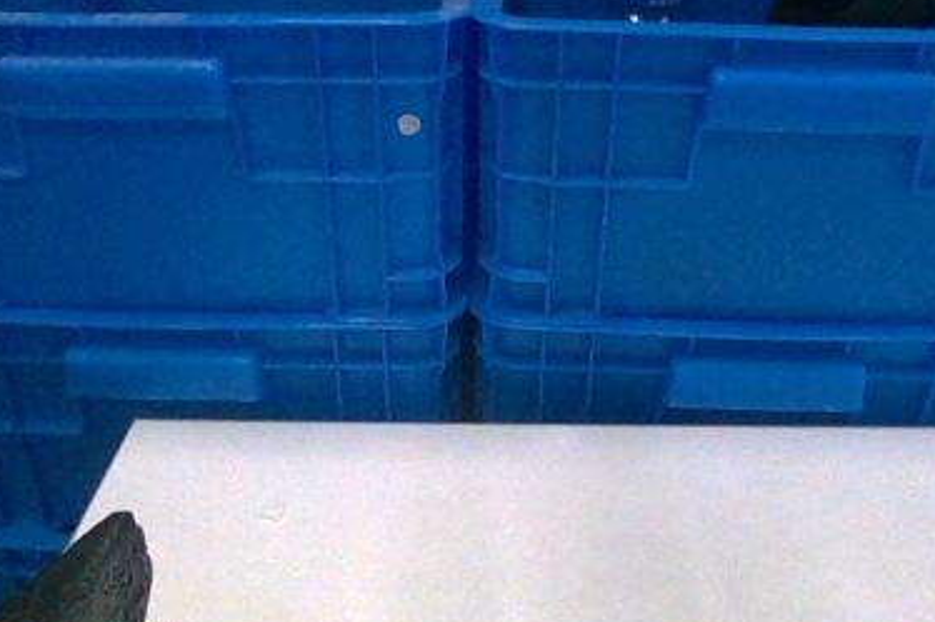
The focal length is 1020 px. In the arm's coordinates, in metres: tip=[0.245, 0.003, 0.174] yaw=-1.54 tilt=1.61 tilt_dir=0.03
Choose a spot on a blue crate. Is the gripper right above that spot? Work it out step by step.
Blue crate: at (116, 101)
Where the gripper would land: below the picture
Offset right in the picture ~ -0.174 m
Offset up in the picture ~ 0.368 m
Picture right, in the arm's axes = (cos(yaw), sin(yaw)) = (cos(-1.54), sin(-1.54)) = (0.031, -1.000)
Picture up, in the arm's axes = (-sin(yaw), cos(yaw)) = (1.000, 0.031)
Move = offset right * picture right + offset up * picture up = -0.174 * (0.031, -1.000) + 0.368 * (1.000, 0.031) = (0.363, 0.185) m
Target = tip + move = (0.245, 0.003) + (0.363, 0.185) = (0.608, 0.188) m
Distance to move = sqrt(0.363**2 + 0.185**2) = 0.407 m
Lined up (within 0.02 m)? 0.407 >= 0.02, so no
